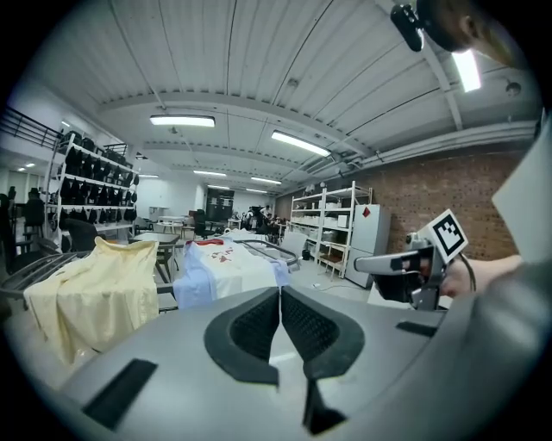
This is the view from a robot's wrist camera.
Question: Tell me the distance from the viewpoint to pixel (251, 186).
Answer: 16.8 feet

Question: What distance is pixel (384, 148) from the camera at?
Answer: 7.3 feet

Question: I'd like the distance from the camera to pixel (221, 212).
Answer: 16.6 feet

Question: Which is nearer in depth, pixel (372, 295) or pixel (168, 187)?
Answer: Pixel (372, 295)

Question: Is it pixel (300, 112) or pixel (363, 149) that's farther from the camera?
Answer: Pixel (363, 149)

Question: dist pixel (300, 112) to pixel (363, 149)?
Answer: 5.3 feet

